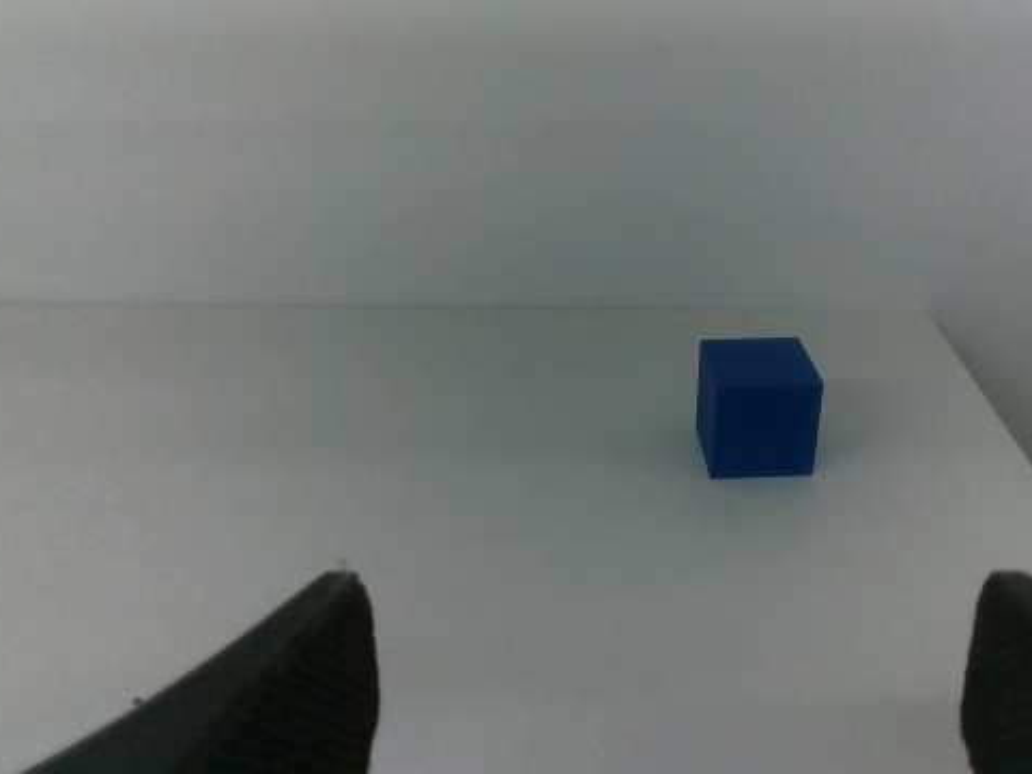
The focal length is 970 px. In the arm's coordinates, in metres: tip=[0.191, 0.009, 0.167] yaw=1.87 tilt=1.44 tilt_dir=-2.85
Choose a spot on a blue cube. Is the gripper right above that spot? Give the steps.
Blue cube: at (755, 405)
Going straight down, the gripper lands: below the image
Error right in the image ≈ 0.061 m
Error up in the image ≈ 0.306 m
Image right, in the arm's axes = (cos(yaw), sin(yaw)) = (cos(1.87), sin(1.87)) = (-0.295, 0.956)
Image up, in the arm's axes = (-sin(yaw), cos(yaw)) = (-0.956, -0.295)
Move = error right · image right + error up · image up = 0.061 · (-0.295, 0.956) + 0.306 · (-0.956, -0.295) = (-0.311, -0.032) m
Goal = tip + move = (0.191, 0.009) + (-0.311, -0.032) = (-0.120, -0.023) m
Distance to move = √((-0.311)² + (-0.032)²) = 0.313 m
Lined up (within 0.02 m)? 0.313 ≥ 0.02, so no
